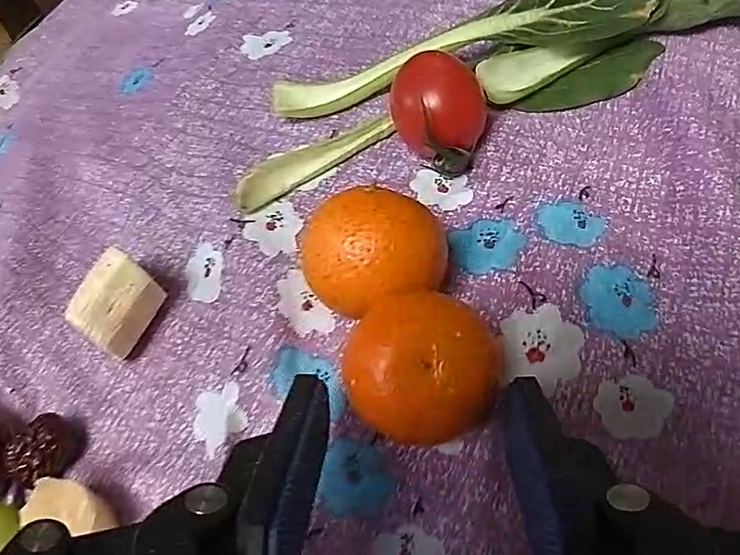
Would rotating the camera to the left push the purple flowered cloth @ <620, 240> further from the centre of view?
yes
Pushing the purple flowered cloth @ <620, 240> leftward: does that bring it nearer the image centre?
yes
